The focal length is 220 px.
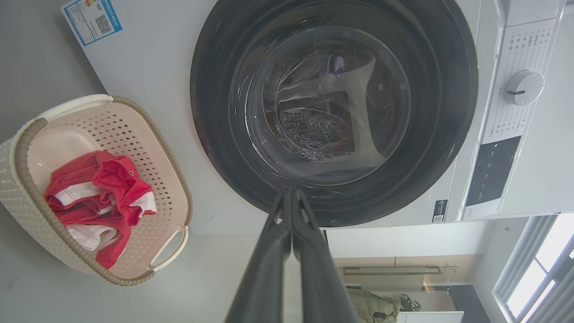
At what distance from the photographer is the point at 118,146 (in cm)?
41.2

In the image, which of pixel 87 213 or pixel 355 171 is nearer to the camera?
pixel 87 213

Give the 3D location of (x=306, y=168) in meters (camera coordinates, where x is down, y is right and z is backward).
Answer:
(0.020, 0.039, -0.469)

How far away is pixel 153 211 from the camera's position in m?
0.396

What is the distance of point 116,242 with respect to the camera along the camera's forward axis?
330mm

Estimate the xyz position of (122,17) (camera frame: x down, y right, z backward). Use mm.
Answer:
(-233, -271, -350)

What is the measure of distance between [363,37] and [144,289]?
0.659m

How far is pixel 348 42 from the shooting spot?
357mm

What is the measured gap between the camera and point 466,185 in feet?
1.327

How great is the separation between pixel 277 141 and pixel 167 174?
229 mm

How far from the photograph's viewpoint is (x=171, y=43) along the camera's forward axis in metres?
0.361

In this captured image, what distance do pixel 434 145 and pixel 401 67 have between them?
0.456 feet

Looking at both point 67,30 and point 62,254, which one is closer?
point 62,254

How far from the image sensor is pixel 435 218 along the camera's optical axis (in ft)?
1.495

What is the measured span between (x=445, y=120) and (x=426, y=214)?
209 millimetres

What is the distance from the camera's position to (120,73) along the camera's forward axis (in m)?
0.399

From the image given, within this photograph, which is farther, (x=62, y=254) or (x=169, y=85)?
(x=169, y=85)

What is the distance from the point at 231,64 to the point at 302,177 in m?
0.252

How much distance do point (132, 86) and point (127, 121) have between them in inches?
2.99

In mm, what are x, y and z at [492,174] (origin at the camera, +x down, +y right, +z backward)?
(27, 368, -390)

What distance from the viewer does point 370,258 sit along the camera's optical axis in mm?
3240
